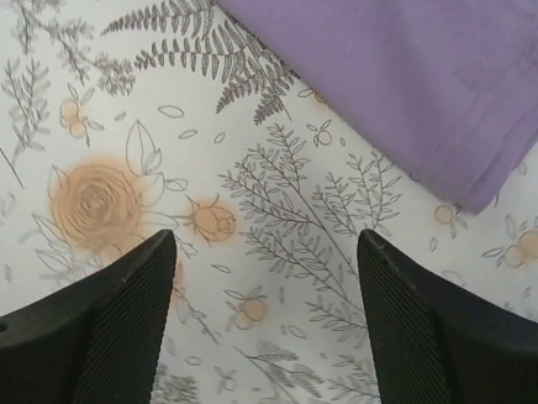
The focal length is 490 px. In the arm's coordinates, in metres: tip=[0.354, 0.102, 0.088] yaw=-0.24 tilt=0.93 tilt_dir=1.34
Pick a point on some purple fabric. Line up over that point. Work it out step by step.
Purple fabric: pixel (448, 6)
Going straight down, the gripper lands at: (268, 228)
Error right in the picture ~ 0.084 m
Error up in the picture ~ 0.103 m
Picture right, in the arm's axes = (cos(yaw), sin(yaw)) = (cos(-0.24), sin(-0.24)) = (0.971, -0.238)
Picture up, in the arm's axes = (-sin(yaw), cos(yaw)) = (0.238, 0.971)
Move = error right * picture right + error up * picture up = 0.084 * (0.971, -0.238) + 0.103 * (0.238, 0.971) = (0.106, 0.080) m
Target = tip + move = (0.354, 0.102) + (0.106, 0.080) = (0.460, 0.182) m
Length of the move = sqrt(0.106**2 + 0.080**2) = 0.133 m
Lined up before the move (within 0.02 m)? 0.133 >= 0.02, so no
